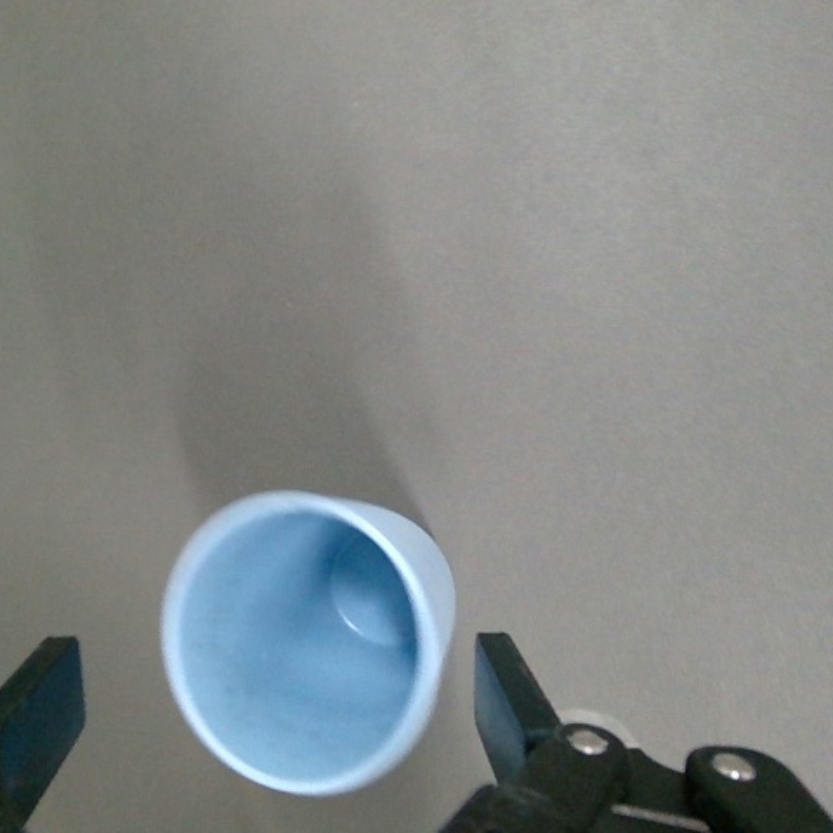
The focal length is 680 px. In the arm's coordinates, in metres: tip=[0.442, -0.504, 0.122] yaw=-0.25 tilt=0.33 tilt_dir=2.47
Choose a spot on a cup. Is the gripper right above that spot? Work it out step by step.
Cup: at (311, 603)
Spot straight below the gripper: (377, 591)
Error right in the image: about -0.023 m
Error up in the image: about -0.003 m
Image right, in the arm's axes = (cos(yaw), sin(yaw)) = (cos(-0.25), sin(-0.25)) = (0.969, -0.247)
Image up, in the arm's axes = (-sin(yaw), cos(yaw)) = (0.247, 0.969)
Move = error right * image right + error up * image up = -0.023 * (0.969, -0.247) + (-0.003) * (0.247, 0.969) = (-0.023, 0.003) m
New position = tip + move = (0.442, -0.504) + (-0.023, 0.003) = (0.419, -0.501) m
Distance to move = sqrt((-0.023)^2 + 0.003^2) = 0.023 m
Lined up (within 0.02 m)? 0.023 >= 0.02, so no
